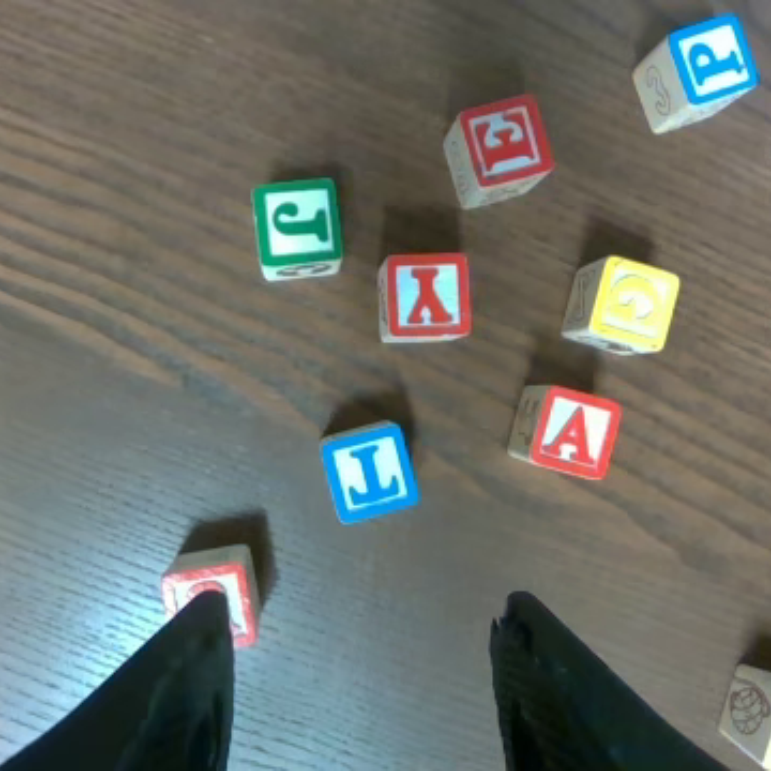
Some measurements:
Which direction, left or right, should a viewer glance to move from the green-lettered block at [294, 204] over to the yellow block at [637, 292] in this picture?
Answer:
right
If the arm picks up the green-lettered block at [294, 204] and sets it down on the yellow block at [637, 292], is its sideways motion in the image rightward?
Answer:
yes
